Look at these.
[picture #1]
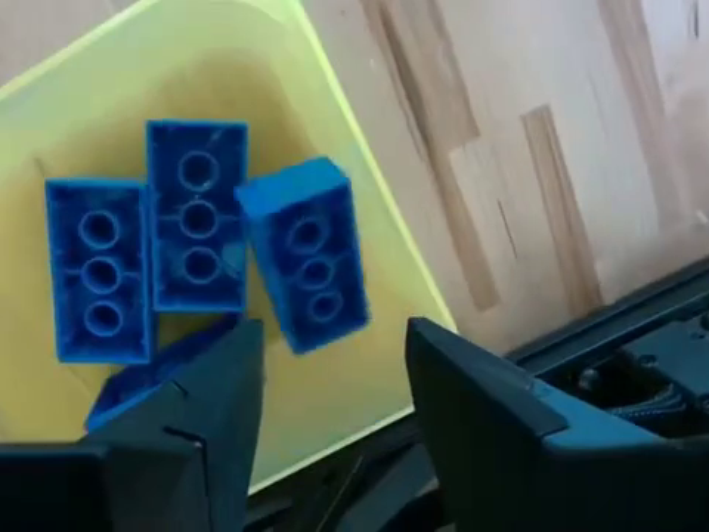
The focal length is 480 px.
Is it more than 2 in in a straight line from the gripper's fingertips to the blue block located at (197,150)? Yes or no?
Yes.
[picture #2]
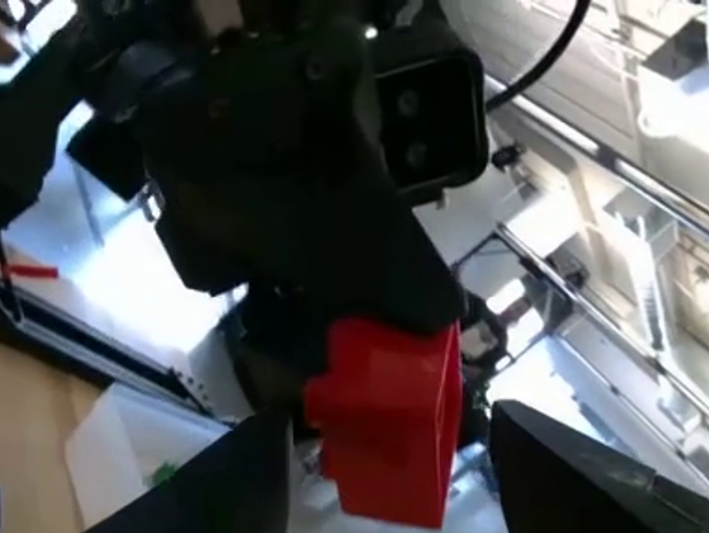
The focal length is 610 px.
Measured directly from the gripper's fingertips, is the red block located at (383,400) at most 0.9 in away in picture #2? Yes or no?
Yes.
